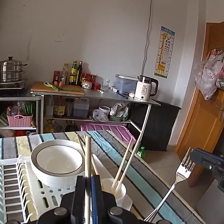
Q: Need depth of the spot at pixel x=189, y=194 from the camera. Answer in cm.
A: Depth: 138.2 cm.
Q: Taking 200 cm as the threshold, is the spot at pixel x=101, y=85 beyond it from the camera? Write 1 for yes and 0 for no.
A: 0
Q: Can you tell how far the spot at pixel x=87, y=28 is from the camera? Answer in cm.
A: It's about 150.4 cm away.
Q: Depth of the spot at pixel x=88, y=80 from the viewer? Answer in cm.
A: Close to 162.4 cm.
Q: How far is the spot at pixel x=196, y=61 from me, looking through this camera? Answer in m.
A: About 1.836 m from the camera.
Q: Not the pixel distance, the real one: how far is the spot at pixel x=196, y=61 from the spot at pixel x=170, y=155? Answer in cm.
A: About 137.4 cm apart.
